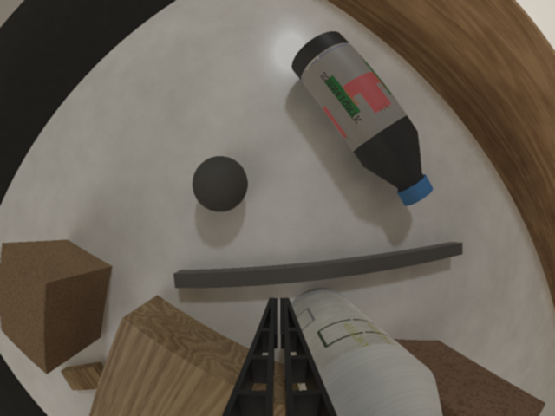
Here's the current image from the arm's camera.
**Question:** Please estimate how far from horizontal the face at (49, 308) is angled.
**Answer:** roughly 90°

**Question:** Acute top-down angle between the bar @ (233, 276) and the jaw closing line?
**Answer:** roughly 4°

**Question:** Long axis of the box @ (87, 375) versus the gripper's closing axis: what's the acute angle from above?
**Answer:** roughly 22°

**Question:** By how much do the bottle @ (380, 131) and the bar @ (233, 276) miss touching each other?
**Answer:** roughly 1.6 inches

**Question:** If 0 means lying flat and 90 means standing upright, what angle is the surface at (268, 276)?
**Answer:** roughly 0°

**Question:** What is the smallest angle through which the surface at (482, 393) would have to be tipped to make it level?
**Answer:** roughly 90°

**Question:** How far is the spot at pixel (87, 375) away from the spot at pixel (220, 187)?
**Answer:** roughly 10.2 inches

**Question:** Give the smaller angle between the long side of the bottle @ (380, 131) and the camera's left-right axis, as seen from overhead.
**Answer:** roughly 57°

